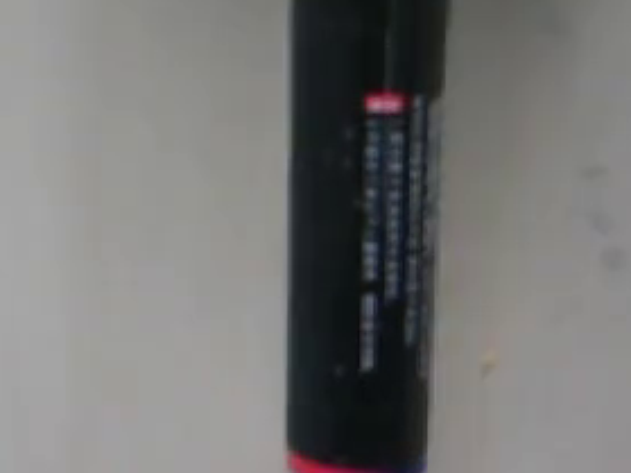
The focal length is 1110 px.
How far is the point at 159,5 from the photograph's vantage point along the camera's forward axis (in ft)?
0.484

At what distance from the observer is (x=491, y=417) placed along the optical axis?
14.9 cm

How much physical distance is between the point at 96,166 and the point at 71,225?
12 mm

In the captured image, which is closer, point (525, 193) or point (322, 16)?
point (322, 16)

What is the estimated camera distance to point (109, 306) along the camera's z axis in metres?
0.172

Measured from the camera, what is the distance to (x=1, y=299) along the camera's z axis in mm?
182

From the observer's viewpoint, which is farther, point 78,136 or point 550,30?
point 78,136

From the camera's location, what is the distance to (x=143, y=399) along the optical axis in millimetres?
177

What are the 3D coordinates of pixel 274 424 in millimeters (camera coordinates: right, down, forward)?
(-6, 28, 167)

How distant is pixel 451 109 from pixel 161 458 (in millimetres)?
80

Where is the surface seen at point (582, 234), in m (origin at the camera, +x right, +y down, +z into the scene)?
(0.032, 0.000, 0.133)

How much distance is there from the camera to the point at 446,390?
0.151 metres

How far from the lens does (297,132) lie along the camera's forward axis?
10.0 centimetres

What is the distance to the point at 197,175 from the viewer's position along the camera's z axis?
15.5 cm

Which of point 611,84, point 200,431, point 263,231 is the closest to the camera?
point 611,84

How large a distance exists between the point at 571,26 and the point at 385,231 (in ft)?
0.136

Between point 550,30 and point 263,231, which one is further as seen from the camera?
point 263,231

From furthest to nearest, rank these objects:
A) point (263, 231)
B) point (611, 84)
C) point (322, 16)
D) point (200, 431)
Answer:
point (200, 431)
point (263, 231)
point (611, 84)
point (322, 16)

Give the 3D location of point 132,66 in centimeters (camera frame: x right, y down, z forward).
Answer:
(-2.5, -2.3, 15.3)

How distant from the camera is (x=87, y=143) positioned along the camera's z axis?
0.162m

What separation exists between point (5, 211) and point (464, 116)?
78 mm

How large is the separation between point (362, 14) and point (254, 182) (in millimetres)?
60
